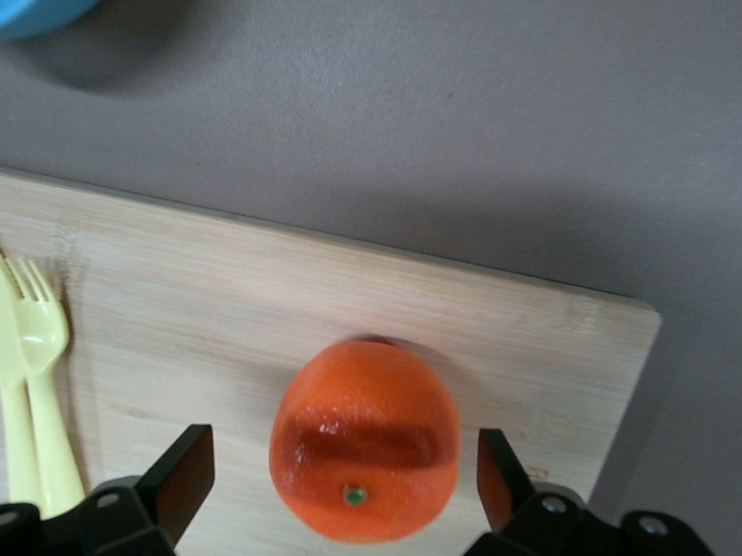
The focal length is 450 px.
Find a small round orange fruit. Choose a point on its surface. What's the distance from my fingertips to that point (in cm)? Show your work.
Where the fingertips would meet: at (346, 452), depth: about 16.4 cm
Small round orange fruit: at (365, 443), depth: about 15.3 cm
Ahead = object depth - fingertip depth = 15.3 - 16.4 = -1.1 cm
Right of the fingertips: about 0.7 cm
Down from the fingertips: about -0.8 cm
Distance = sqrt(ahead^2 + right^2 + down^2) = sqrt((-1.1)^2 + 0.7^2 + (-0.8)^2) = 1.5 cm
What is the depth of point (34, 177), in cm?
20.2
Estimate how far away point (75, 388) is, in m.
0.225
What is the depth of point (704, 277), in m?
0.188
